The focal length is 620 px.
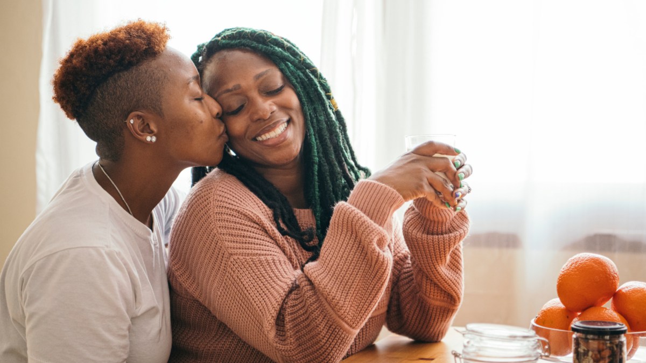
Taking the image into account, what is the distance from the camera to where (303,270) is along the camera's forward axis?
1270 mm

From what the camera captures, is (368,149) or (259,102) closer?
(259,102)

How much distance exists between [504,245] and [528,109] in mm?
465

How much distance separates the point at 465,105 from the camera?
2.14 meters

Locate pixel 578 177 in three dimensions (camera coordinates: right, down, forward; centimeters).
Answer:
(83, -1, 202)

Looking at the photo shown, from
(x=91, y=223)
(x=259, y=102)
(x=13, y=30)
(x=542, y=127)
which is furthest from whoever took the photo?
(x=13, y=30)

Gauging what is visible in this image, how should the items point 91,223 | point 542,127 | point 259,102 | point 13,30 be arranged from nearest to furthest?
point 91,223
point 259,102
point 542,127
point 13,30

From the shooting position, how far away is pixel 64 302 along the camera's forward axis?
3.60 feet

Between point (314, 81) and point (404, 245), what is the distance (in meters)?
0.48

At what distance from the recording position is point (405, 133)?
2.23 meters

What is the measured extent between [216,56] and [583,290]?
956mm

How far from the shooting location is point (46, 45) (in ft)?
8.64

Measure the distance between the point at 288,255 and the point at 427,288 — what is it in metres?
0.34

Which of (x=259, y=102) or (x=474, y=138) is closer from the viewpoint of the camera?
(x=259, y=102)

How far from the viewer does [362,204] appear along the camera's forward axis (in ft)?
4.10

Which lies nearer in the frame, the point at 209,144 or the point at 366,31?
the point at 209,144

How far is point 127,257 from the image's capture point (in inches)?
47.2

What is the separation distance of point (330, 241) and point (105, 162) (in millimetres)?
511

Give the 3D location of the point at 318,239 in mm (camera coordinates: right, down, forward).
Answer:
(-10, 136, 1472)

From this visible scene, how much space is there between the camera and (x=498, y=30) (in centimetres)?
211

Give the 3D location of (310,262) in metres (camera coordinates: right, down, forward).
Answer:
(-0.02, 0.17, 1.27)

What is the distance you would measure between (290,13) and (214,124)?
1126 millimetres

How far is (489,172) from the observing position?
6.97 ft
